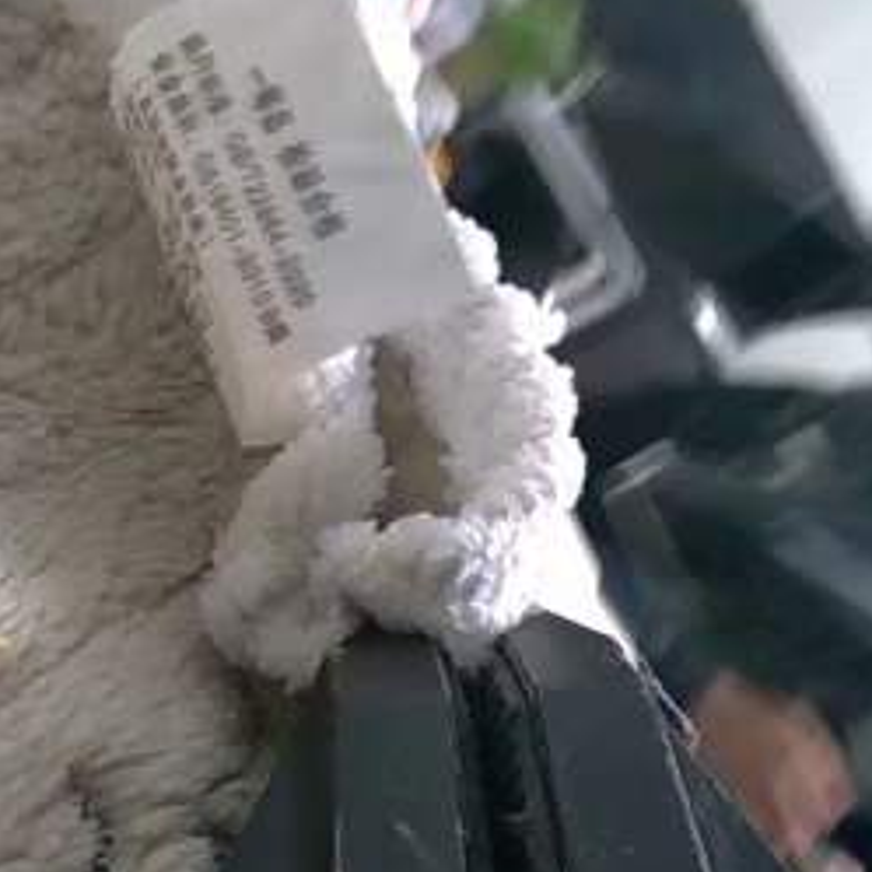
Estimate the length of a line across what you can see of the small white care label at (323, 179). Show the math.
Actual span: about 2.1 cm
Endpoints: (161, 242), (419, 142)
Span in the image = sqrt((419 - 161)^2 + (242 - 142)^2) = 277 px
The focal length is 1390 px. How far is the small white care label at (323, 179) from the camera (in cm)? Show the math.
Depth = focal length * actual span / span in the image = 1390 * 2.1 / 277 = 10.5 cm
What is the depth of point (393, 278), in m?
0.099
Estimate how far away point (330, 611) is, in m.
0.086
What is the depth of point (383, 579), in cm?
8.5
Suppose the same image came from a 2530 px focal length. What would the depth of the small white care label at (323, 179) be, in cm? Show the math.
Depth = focal length * actual span / span in the image = 2530 * 2.1 / 277 = 19.2 cm
